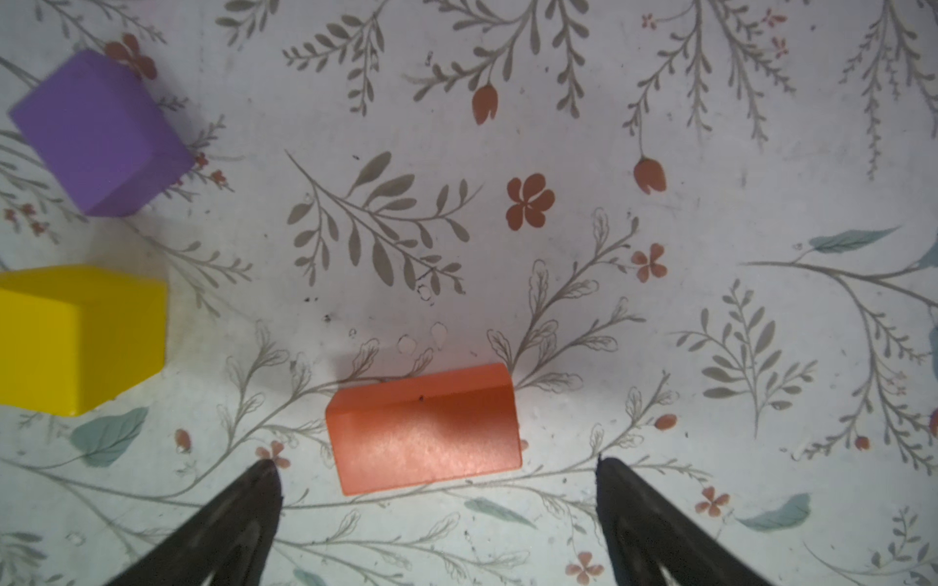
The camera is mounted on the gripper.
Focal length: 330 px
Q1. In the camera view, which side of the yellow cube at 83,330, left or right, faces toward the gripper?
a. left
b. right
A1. b

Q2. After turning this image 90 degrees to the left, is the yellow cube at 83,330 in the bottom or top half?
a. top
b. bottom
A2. b

